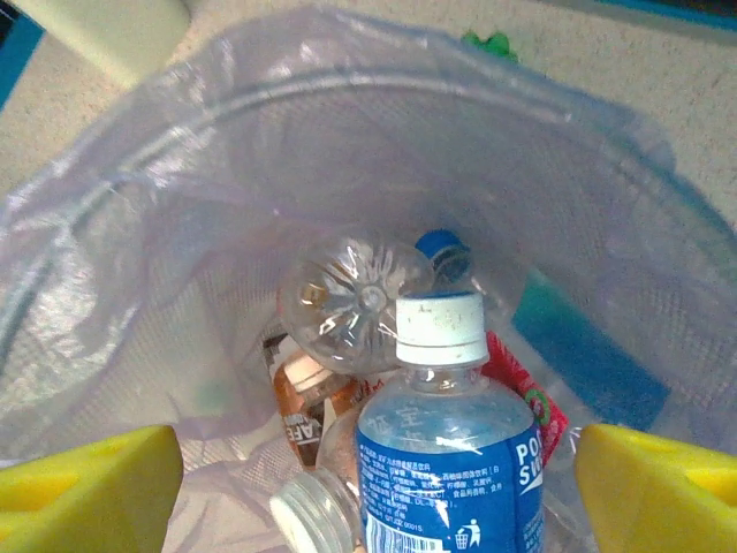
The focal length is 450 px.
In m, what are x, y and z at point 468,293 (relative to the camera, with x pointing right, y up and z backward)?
(0.033, -0.004, -0.150)

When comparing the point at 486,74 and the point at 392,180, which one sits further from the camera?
the point at 392,180

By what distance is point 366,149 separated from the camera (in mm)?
177

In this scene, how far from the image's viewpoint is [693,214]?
0.380 ft

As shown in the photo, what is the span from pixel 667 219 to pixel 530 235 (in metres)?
0.068

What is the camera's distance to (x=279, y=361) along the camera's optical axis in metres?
0.305

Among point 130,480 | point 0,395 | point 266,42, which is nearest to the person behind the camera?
point 130,480

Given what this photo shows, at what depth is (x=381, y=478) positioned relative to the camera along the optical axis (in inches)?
5.48

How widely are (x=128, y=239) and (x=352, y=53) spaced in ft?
0.352

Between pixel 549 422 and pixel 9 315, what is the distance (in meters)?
0.191

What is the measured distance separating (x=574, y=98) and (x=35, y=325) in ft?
0.650

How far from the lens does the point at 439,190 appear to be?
0.203 meters

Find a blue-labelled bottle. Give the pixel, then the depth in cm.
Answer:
[442, 460], 13.0 cm

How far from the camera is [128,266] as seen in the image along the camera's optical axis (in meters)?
0.176

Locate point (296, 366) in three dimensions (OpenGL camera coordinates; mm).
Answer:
(-45, -52, -273)

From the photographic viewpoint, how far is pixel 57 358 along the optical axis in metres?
0.170

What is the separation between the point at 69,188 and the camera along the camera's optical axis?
0.497 ft

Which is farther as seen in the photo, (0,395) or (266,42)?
(0,395)
